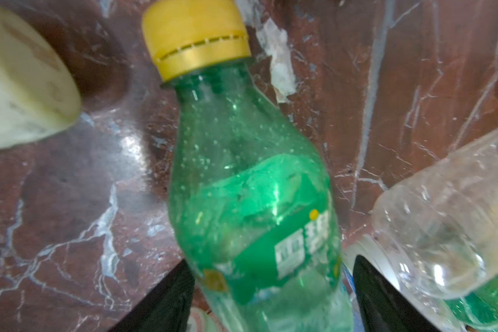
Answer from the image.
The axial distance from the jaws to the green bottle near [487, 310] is 3.4 cm.
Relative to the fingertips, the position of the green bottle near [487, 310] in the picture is lower.
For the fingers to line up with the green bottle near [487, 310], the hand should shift 18.8 cm to the right.
